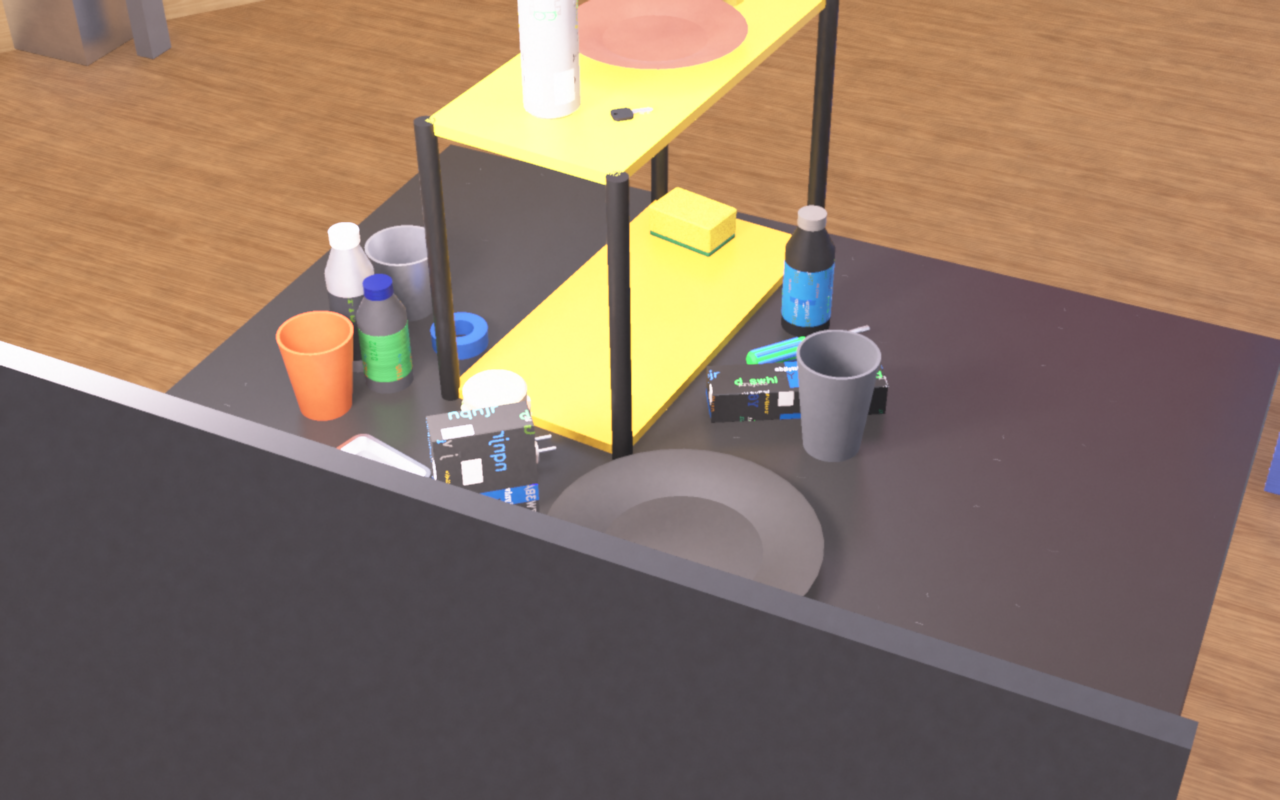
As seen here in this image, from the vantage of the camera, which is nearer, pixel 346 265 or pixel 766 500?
pixel 766 500

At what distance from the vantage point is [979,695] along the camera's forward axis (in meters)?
0.874

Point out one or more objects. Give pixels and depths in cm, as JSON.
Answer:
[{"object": "sponge", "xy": [692, 222], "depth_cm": 189.5}, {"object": "plate", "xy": [659, 32], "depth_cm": 166.6}]

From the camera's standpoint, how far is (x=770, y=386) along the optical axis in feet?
5.487

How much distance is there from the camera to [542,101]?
151.7cm

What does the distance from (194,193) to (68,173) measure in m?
0.308

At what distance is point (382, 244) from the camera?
6.011 ft

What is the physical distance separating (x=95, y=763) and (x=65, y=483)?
1.076ft

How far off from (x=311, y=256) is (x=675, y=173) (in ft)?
2.655

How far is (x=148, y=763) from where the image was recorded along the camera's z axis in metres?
1.321

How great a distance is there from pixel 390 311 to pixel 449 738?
65.8 cm

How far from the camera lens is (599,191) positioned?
6.726 feet

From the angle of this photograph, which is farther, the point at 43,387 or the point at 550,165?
the point at 550,165

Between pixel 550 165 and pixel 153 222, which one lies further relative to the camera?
pixel 153 222

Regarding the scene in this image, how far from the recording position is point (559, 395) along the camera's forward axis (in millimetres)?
1705

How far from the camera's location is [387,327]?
1.679m

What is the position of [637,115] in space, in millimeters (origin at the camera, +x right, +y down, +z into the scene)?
(-2, -263, 1537)

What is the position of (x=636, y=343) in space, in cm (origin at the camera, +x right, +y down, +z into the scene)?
(-0.4, -6.0, 177.6)
